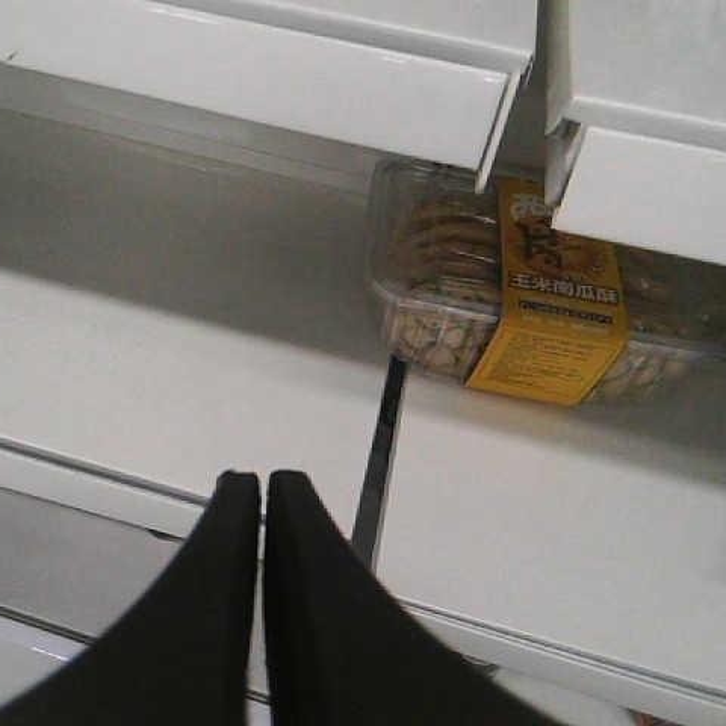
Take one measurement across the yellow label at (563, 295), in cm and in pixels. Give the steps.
Real size: about 7.0 cm
Edges: (502, 286), (623, 305)
Apparent size = sqrt((623 - 502)^2 + (305 - 286)^2) = 122 px
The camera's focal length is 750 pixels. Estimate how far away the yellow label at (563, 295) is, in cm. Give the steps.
Depth = focal length * real size / apparent size = 750 * 7.0 / 122 = 43.0 cm
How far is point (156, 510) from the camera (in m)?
0.44
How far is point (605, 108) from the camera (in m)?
0.20
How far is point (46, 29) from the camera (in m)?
0.24
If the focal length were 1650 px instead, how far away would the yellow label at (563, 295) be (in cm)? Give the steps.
Depth = focal length * real size / apparent size = 1650 * 7.0 / 122 = 94.7 cm
